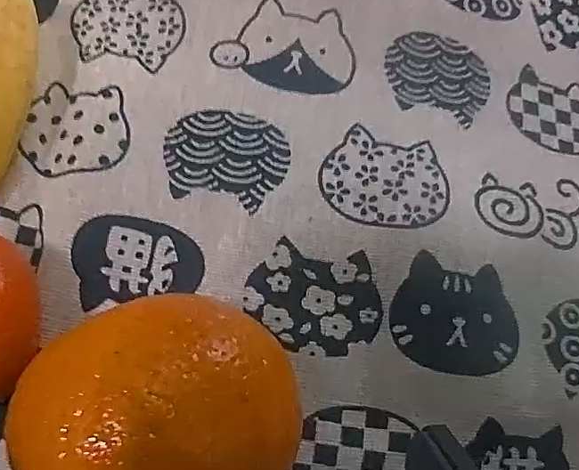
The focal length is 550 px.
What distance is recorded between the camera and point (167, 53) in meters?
0.184

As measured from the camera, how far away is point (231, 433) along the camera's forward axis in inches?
3.85

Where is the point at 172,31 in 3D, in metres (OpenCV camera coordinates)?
(-0.040, -0.074, 0.186)

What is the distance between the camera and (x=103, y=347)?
101 mm

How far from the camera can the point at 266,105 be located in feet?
0.602

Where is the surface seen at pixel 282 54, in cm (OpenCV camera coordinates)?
(-0.1, -6.4, 18.9)

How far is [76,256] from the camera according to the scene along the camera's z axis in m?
0.156

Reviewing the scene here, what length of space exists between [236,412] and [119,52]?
13.7cm

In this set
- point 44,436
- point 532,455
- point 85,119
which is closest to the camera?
point 44,436

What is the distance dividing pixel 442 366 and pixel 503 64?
0.383ft

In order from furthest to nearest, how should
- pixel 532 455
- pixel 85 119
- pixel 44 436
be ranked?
pixel 85 119, pixel 532 455, pixel 44 436

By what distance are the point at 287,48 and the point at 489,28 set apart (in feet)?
0.264

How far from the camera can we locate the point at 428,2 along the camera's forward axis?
0.192 meters

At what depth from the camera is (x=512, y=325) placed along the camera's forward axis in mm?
160

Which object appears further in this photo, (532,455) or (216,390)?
(532,455)

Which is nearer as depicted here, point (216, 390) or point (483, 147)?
point (216, 390)

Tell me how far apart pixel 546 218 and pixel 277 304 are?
9.9cm

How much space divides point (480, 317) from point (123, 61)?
5.72 inches

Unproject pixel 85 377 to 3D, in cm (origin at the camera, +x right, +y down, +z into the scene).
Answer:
(-3.8, 2.7, 9.6)

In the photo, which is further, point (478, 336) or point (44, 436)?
point (478, 336)

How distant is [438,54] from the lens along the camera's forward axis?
193 millimetres

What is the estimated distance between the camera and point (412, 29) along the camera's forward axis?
193mm
